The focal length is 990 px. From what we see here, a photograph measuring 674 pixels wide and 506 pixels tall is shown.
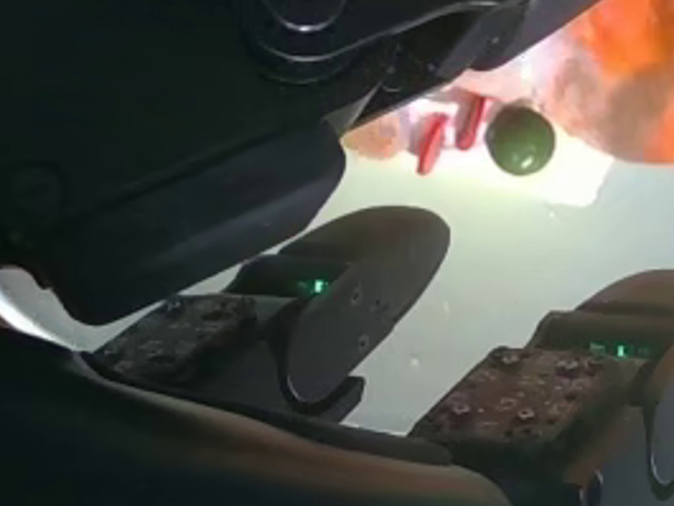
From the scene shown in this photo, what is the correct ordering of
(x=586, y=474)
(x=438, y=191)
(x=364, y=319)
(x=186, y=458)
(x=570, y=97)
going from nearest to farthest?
(x=186, y=458), (x=586, y=474), (x=364, y=319), (x=570, y=97), (x=438, y=191)

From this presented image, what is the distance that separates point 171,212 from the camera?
3.06 inches

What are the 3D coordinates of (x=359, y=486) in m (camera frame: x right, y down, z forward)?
(0.002, 0.017, 0.071)

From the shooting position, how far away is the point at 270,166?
0.263 ft

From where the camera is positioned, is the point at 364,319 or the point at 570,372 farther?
the point at 364,319

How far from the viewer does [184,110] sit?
0.254 ft

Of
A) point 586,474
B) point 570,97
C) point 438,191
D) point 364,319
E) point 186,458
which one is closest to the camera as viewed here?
point 186,458

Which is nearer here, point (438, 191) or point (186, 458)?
point (186, 458)

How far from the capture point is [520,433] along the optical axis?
0.337ft

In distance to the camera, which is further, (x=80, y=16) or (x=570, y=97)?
(x=570, y=97)

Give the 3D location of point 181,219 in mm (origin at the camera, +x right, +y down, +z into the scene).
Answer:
(-11, -3, 79)

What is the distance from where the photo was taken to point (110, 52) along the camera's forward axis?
7.8 cm

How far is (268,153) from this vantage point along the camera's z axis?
80mm

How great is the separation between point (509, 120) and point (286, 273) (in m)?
0.073

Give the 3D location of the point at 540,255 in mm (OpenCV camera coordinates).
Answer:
(50, 1, 242)

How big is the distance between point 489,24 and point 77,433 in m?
0.050

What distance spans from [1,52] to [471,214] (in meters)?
0.175

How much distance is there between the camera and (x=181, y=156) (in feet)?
0.251

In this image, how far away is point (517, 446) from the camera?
10.1 cm

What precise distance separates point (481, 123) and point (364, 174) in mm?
46

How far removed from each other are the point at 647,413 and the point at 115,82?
0.067m

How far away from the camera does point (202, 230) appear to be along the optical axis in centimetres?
8.0
